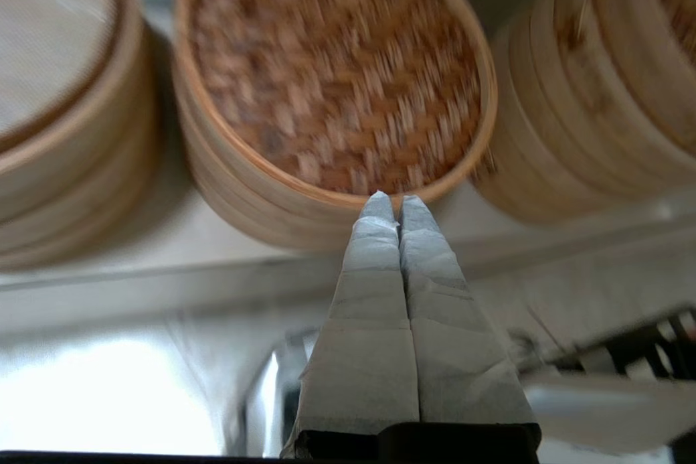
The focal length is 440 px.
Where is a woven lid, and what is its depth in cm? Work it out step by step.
Pixel: (336, 59)
Endpoints: (205, 88), (481, 88)
Apparent size = 481 - 205 = 276 px
Physical size ≈ 23.5 cm
Distance from the camera = focal length × physical size / apparent size = 440 × 23.5 / 276 = 37.5 cm
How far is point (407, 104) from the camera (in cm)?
36.0
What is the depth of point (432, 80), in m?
0.37
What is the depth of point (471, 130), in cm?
37.7
